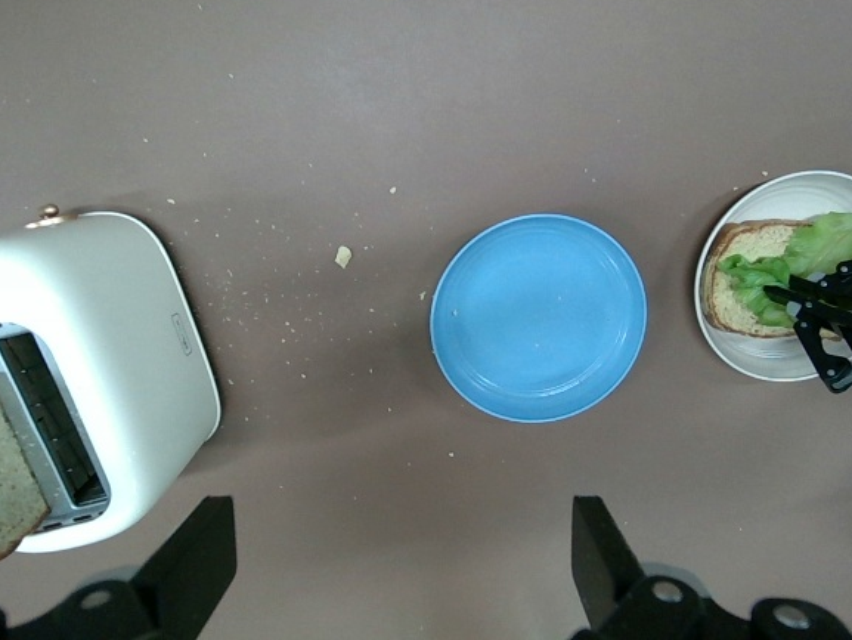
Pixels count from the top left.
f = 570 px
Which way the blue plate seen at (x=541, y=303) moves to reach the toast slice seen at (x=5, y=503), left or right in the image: left.
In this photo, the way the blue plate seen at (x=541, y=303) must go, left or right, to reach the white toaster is left.
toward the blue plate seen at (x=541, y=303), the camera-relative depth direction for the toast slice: farther
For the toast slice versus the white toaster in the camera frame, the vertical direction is down.
